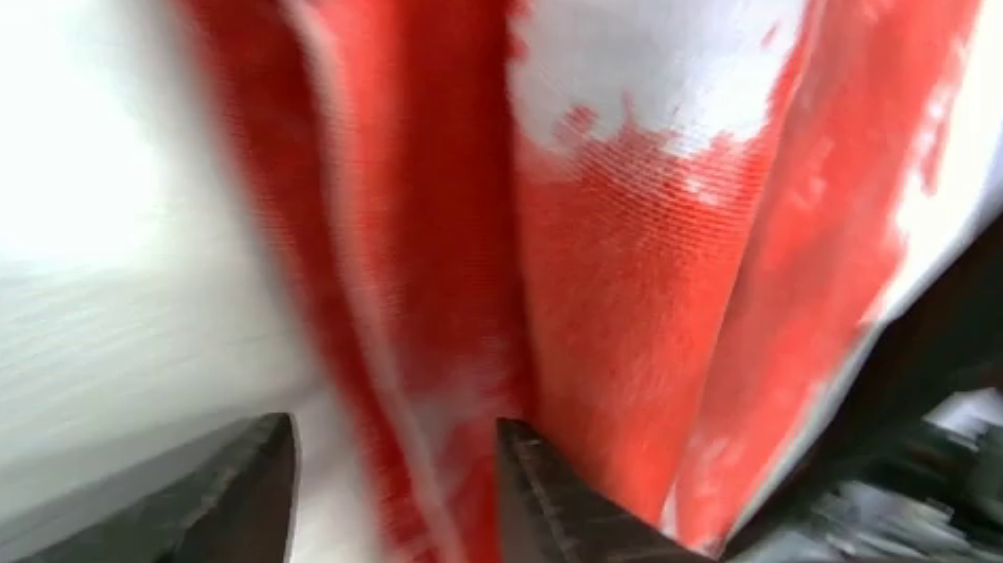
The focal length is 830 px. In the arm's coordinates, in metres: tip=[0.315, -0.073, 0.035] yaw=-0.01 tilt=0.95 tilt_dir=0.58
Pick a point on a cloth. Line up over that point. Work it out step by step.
Cloth: pixel (580, 104)
Where the gripper would land: (376, 431)
Error right in the image ≈ -0.003 m
Error up in the image ≈ 0.061 m
Image right, in the arm's axes = (cos(yaw), sin(yaw)) = (cos(-0.01), sin(-0.01)) = (1.000, -0.010)
Image up, in the arm's axes = (-sin(yaw), cos(yaw)) = (0.010, 1.000)
Move = error right × image right + error up × image up = -0.003 × (1.000, -0.010) + 0.061 × (0.010, 1.000) = (-0.002, 0.061) m
Goal = tip + move = (0.315, -0.073) + (-0.002, 0.061) = (0.313, -0.012) m
Length of the move = √((-0.002)² + 0.061²) = 0.061 m
Lined up already (within 0.02 m)? 0.061 ≥ 0.02, so no
